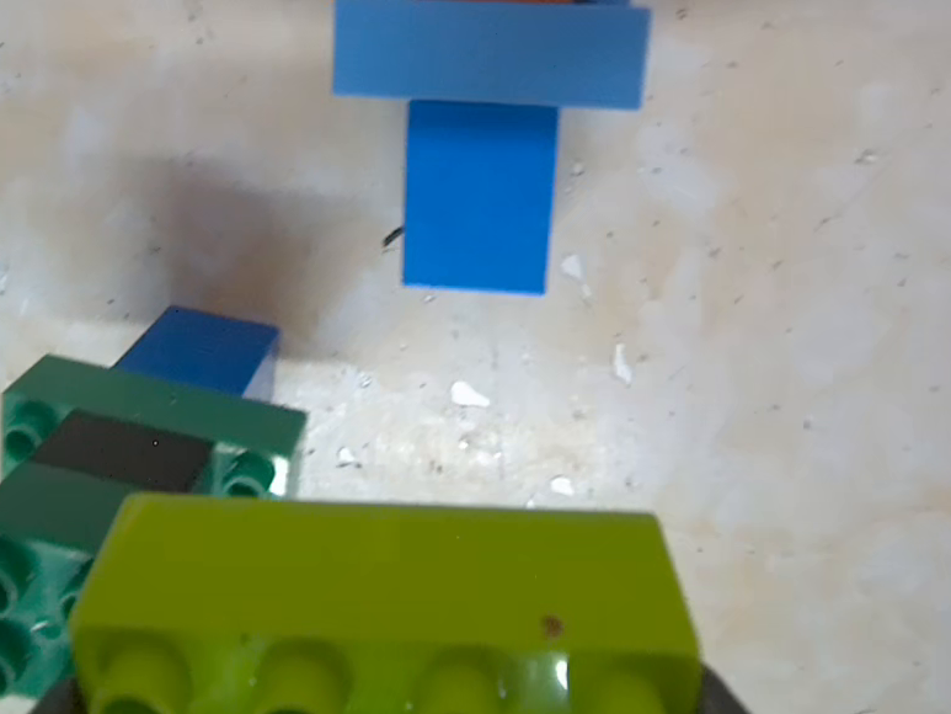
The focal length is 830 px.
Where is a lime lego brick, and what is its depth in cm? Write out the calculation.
Pixel: (420, 683)
Edges: (80, 682), (692, 708)
Span in pixels = sqrt((692 - 80)**2 + (708 - 682)**2) = 613 px
Actual span ~ 6.2 cm
Depth = focal length * actual span / span in pixels = 830 * 6.2 / 613 = 8.4 cm
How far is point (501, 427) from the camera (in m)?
0.225
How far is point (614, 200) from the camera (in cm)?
20.5
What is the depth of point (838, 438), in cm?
21.3
